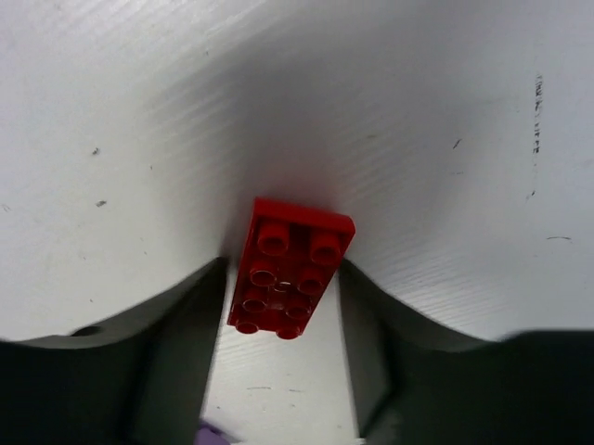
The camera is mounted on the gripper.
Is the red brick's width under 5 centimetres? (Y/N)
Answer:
Y.
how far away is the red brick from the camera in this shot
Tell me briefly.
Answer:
Somewhere near 12.4 centimetres.
